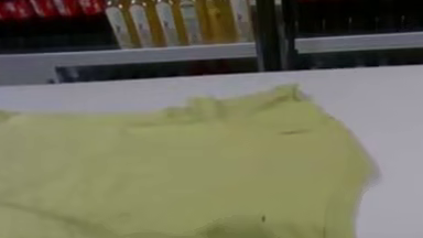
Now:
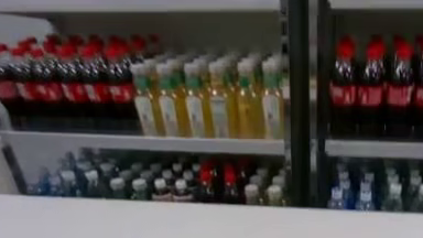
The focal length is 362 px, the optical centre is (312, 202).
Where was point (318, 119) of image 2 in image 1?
[286, 18]
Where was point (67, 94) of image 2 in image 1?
[37, 10]
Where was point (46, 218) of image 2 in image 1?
[44, 95]
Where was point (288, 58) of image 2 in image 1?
out of view
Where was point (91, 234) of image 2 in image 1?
[86, 100]
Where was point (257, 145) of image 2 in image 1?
[230, 49]
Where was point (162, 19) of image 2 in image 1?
out of view
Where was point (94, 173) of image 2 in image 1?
hidden
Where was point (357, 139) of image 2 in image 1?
[324, 34]
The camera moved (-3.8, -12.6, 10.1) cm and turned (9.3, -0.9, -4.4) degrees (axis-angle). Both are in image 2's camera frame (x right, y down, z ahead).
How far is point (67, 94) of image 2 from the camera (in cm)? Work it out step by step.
In image 1: (37, 10)
Lens distortion: small
Corrected for the turn = (37, 10) rotated by (-9.3, 0.9, 4.4) degrees = (77, 63)
Parallax in y = 63 − 94 = -31 px
Pixels from centre = 63 − 202 = -139 px
Depth = (focal length × move down − pixels from centre × move ahead) ÷ parallax = (362 × (-12.6) − (-139) × 10.1) ÷ (-31) = (-4561.2 − (-1403.9)) ÷ (-31) = -3157.3 ÷ (-31) = 101.8 cm
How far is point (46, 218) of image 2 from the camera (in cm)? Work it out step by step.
In image 1: (44, 95)
Lens distortion: small
Corrected for the turn = (44, 95) rotated by (-9.3, 0.9, 4.4) degrees = (69, 138)
Parallax in y = 138 − 218 = -80 px
Pixels from centre = 138 − 202 = -64 px
Depth = (focal length × move down − pixels from centre × move ahead) ÷ parallax = (362 × (-12.6) − (-64) × 10.1) ÷ (-80) = (-4561.2 − (-646.4)) ÷ (-80) = -3914.8 ÷ (-80) = 48.9 cm
